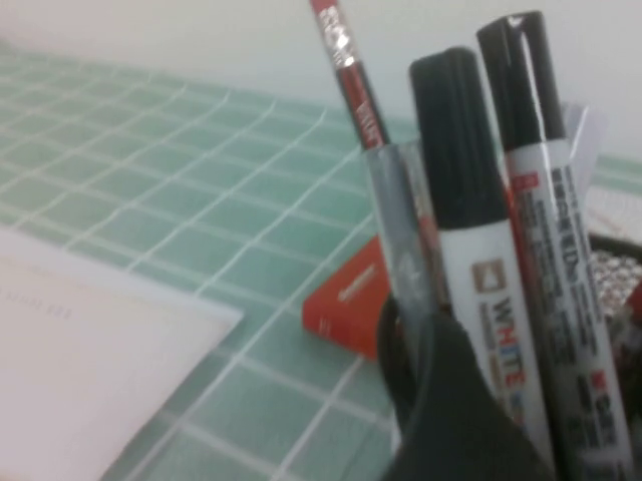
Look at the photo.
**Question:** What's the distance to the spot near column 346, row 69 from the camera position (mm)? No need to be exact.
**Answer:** about 149 mm

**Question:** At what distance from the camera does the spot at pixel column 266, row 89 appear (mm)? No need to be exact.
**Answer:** about 574 mm

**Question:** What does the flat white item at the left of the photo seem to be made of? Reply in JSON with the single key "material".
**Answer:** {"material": "paper"}

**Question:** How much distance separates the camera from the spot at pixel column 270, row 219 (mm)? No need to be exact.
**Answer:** about 393 mm

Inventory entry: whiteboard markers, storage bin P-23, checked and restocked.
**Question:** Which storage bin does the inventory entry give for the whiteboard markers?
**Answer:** The entry gives storage bin P-23.

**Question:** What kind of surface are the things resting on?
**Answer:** A green surface with a pale grid

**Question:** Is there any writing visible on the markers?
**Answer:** Yes, there is.

